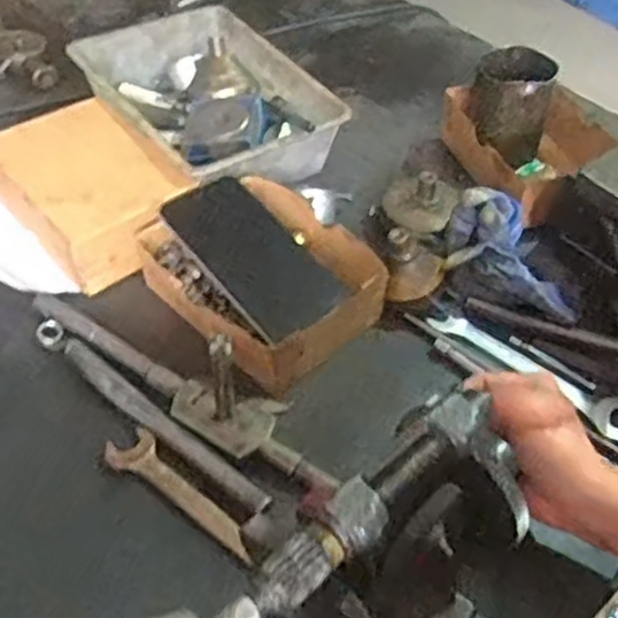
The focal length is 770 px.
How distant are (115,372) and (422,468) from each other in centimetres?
30.4

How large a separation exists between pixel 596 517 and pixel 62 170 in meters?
0.495

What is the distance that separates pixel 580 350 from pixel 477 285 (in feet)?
0.325

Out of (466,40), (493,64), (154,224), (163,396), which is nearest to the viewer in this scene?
(163,396)

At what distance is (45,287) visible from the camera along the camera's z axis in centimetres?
64.0

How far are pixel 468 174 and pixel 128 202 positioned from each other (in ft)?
1.108

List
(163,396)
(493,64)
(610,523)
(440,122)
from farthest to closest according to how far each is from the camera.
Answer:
(440,122) → (493,64) → (163,396) → (610,523)

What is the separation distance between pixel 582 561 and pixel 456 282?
0.242m

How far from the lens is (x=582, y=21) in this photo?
239.3 centimetres

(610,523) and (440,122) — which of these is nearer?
(610,523)

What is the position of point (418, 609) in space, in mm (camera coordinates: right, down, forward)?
(66, 179, 467)

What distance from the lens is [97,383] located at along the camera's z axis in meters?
0.585

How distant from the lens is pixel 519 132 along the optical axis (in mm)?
752

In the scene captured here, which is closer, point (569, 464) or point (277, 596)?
point (277, 596)

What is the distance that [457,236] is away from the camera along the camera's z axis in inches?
25.12

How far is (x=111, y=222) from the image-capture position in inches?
24.74

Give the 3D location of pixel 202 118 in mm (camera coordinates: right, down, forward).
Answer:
(-101, -182, 743)

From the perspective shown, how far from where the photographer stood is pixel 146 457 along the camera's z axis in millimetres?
541

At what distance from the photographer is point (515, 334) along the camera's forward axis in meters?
0.629

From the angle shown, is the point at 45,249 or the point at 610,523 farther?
the point at 45,249

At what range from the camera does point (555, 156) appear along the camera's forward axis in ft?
2.566

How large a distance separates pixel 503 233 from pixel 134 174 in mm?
319

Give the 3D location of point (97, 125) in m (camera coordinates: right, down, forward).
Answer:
(-0.190, -0.166, 0.709)
